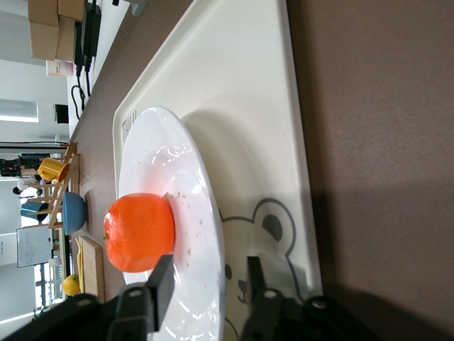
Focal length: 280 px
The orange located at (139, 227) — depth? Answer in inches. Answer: 9.4 inches
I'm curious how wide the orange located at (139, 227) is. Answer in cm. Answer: 6.1 centimetres
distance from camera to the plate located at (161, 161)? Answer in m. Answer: 0.265 metres
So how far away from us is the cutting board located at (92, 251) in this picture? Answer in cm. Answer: 67.4 centimetres
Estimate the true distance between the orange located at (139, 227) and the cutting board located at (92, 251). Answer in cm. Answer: 52.8 centimetres
